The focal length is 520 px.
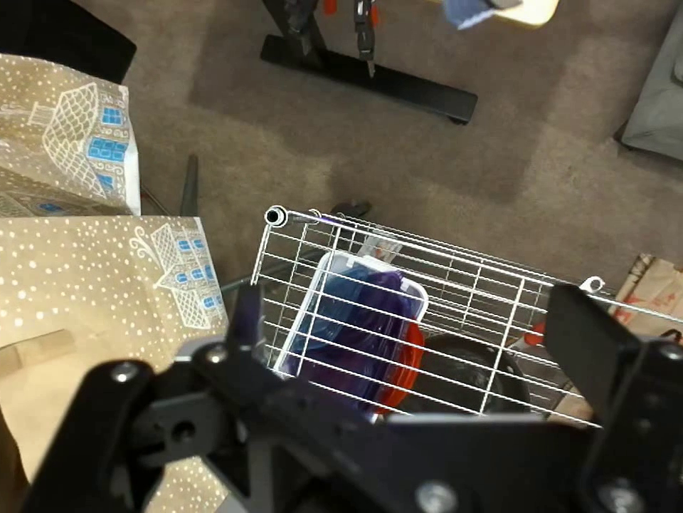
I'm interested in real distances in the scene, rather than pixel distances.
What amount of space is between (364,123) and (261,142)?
0.34 meters

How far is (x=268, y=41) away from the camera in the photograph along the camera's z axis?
161.4cm

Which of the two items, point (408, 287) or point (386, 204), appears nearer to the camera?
point (408, 287)

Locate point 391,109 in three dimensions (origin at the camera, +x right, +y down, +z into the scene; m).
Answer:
(0.155, -0.459, 1.641)

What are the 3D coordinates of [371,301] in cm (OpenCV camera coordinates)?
(4.7, 7.2, 85.1)

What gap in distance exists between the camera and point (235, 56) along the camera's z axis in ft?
5.50

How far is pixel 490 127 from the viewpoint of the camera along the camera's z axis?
5.328ft

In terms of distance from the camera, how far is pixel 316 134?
1.67 meters

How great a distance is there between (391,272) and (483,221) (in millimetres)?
873

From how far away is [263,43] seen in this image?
65.57 inches

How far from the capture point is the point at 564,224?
5.337ft

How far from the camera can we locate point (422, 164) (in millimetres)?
1646

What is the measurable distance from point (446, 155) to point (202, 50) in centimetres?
86.1

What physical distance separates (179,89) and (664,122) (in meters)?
1.39

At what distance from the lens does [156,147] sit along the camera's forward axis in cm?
172.0

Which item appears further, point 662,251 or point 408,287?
point 662,251

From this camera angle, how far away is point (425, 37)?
1.62 m

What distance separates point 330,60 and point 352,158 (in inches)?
11.96

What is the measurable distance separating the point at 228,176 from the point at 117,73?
497mm

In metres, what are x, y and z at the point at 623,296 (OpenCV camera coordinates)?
(0.487, 0.069, 0.934)
